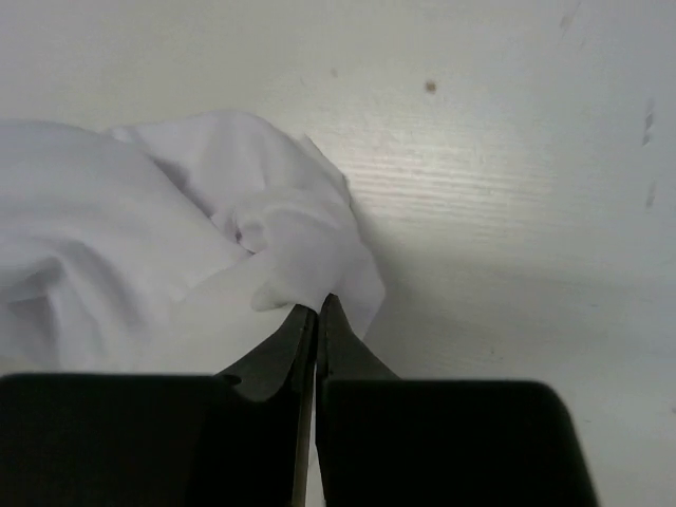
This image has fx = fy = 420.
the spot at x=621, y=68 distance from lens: 20.4 cm
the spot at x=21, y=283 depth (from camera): 22.3 cm
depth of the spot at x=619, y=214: 21.0 cm
